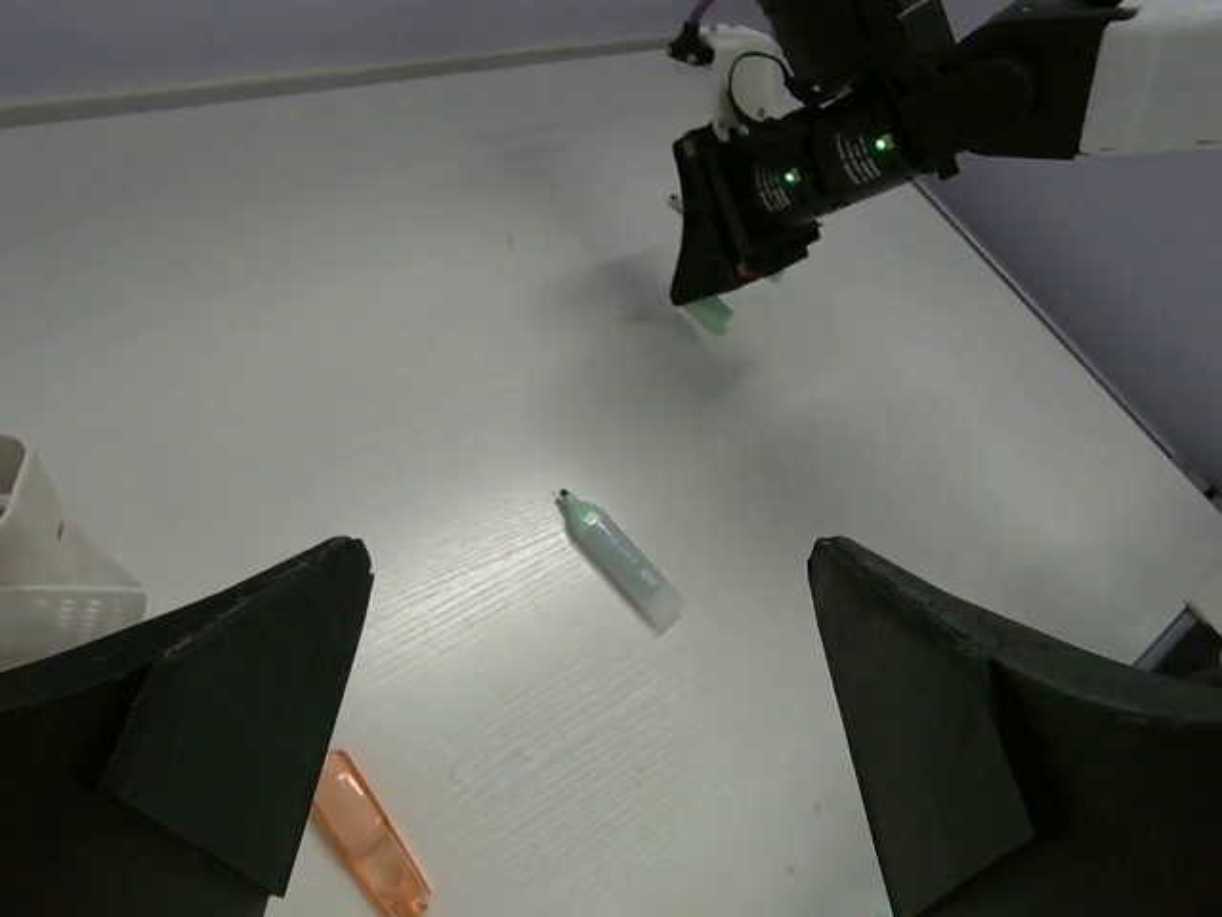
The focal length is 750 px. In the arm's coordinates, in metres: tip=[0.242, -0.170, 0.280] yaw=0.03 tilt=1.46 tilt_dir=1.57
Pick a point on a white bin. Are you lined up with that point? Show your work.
White bin: pixel (48, 574)
Going straight down, the gripper lands at: (453, 785)
Offset right in the picture ≈ -0.166 m
Offset up in the picture ≈ 0.050 m
Picture right, in the arm's axes = (cos(yaw), sin(yaw)) = (cos(0.03), sin(0.03)) = (1.000, 0.030)
Picture up, in the arm's axes = (-sin(yaw), cos(yaw)) = (-0.030, 1.000)
Move = offset right · picture right + offset up · picture up = -0.166 · (1.000, 0.030) + 0.050 · (-0.030, 1.000) = (-0.168, 0.045) m
New position = tip + move = (0.242, -0.170) + (-0.168, 0.045) = (0.074, -0.125) m
Distance to move = √((-0.168)² + 0.045²) = 0.174 m
Lined up (within 0.02 m)? 0.174 ≥ 0.02, so no
